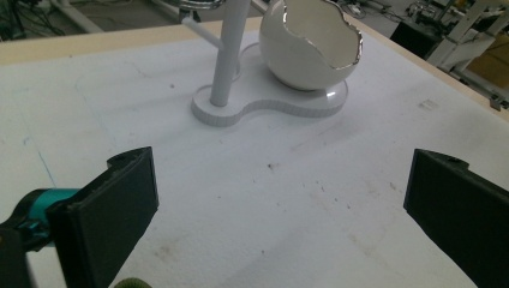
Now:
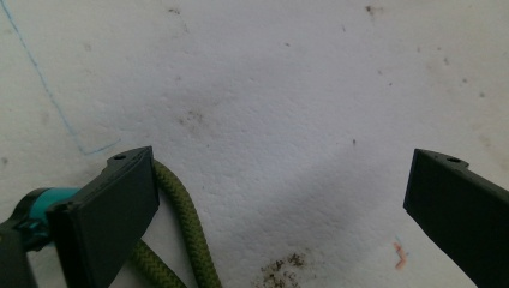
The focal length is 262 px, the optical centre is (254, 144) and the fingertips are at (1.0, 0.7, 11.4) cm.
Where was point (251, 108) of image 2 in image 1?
[198, 240]
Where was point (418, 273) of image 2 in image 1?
out of view
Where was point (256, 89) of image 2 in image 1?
[200, 227]
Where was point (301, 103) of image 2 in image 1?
[229, 232]
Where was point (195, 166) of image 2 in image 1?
[165, 281]
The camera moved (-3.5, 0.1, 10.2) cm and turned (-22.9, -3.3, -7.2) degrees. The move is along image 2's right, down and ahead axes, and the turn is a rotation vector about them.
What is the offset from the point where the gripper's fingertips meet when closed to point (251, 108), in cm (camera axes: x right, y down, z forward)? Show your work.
Match in image 1: (198, 240)
Lens distortion: small
Corrected for the turn = (198, 240) rotated by (22.9, 3.3, 7.2) degrees = (212, 125)
Disparity in x = 212 - 251 = -39 px
Pixels from centre = 212 - 254 = -42 px
Depth = (focal length * move right - pixels from centre * move ahead) / disparity = (262 * (-3.5) - (-42) * 10.2) / (-39) = (-917 - (-428.4)) / (-39) = -488.6 / (-39) = 12.5 cm
Right of the camera = (x - centre x) * depth / focal length = (251 - 254) * 12.5 / 262 = -0.1 cm
Down from the camera = (y - centre y) * depth / focal length = (108 - 144) * 12.5 / 262 = -1.7 cm
From the fingertips = (right, down, depth) - fingertips = (-0.1, -1.7, 12.5) - (1.0, 0.7, 11.4) = (-1.1, -2.4, 1.1) cm
Would the fingertips close on that exact spot? no
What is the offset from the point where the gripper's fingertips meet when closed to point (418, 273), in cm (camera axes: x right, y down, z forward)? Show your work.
Match in image 1: out of view, so can't triangulate
Depth: about 12.0 cm
Right of the camera = (x - centre x) * depth / focal length = (418 - 254) * 12.0 / 262 = 7.5 cm
Down from the camera = (y - centre y) * depth / focal length = (273 - 144) * 12.0 / 262 = 5.9 cm
From the fingertips = (right, down, depth) - fingertips = (7.5, 5.9, 12.0) - (1.0, 0.7, 11.4) = (6.5, 5.2, 0.6) cm
Would the fingertips close on that exact spot? no
